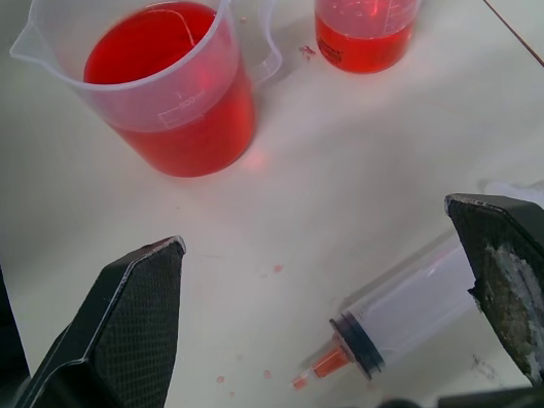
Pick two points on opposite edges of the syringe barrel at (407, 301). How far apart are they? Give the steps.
Real size: about 3.5 cm
Opposite edges: (391, 278), (430, 336)
Size in pixels = sqrt((430 - 391)^2 + (336 - 278)^2) = 70 px
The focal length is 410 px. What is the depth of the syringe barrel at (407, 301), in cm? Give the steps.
Depth = focal length * real size / size in pixels = 410 * 3.5 / 70 = 20.5 cm
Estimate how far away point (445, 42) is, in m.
0.271
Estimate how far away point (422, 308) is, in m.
0.205
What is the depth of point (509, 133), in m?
0.245
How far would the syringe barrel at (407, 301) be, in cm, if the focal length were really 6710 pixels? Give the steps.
Depth = focal length * real size / size in pixels = 6710 * 3.5 / 70 = 335.5 cm
